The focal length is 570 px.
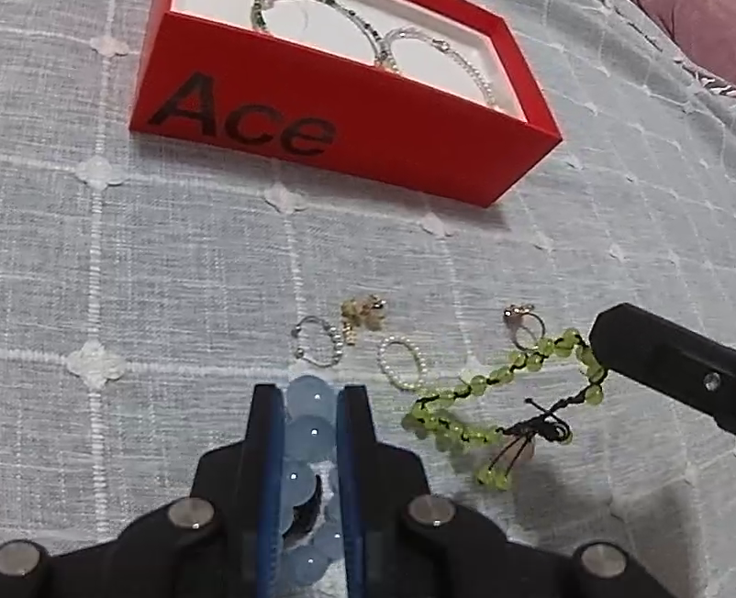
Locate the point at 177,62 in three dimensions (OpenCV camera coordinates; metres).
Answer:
(-0.063, -0.079, 0.170)

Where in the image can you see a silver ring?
[315, 338]

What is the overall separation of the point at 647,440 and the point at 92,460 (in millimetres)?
253

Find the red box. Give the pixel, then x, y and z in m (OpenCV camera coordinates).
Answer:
(330, 125), at (-0.014, -0.067, 0.211)

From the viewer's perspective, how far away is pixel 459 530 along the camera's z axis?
0.252 ft

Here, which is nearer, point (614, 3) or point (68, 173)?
point (68, 173)

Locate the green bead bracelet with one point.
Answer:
(501, 386)

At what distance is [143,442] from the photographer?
0.494 ft

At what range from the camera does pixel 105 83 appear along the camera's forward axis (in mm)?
196

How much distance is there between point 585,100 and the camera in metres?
0.415

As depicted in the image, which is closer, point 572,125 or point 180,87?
point 180,87

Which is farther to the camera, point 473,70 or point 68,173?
point 473,70

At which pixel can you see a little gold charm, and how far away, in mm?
[362,311], 211 mm

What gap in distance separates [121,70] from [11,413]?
0.479 ft

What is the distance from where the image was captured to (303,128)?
211 mm

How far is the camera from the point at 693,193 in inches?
17.98

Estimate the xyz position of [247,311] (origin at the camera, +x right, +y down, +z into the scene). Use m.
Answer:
(-0.040, 0.004, 0.187)

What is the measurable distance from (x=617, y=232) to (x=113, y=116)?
0.297 m

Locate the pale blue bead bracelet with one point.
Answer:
[307, 446]

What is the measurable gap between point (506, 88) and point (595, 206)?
114mm

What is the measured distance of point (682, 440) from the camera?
0.913 feet

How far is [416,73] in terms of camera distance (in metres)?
0.241
